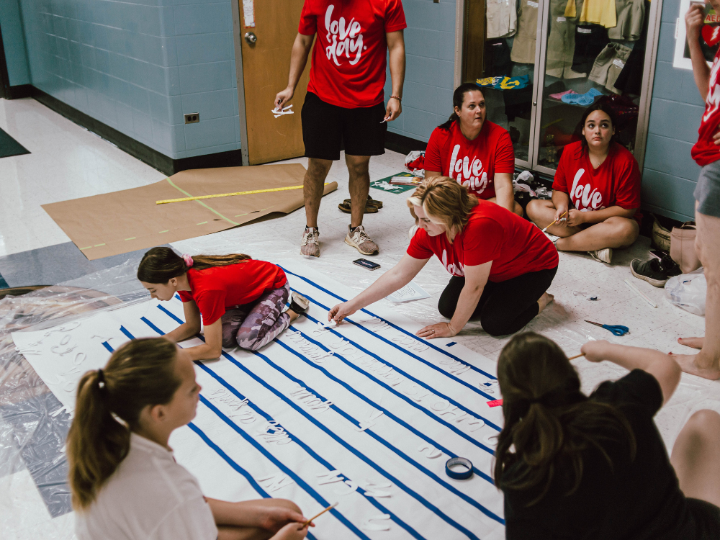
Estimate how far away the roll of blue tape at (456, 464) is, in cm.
197.9
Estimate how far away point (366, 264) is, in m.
3.408
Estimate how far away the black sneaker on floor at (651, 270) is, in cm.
318.6
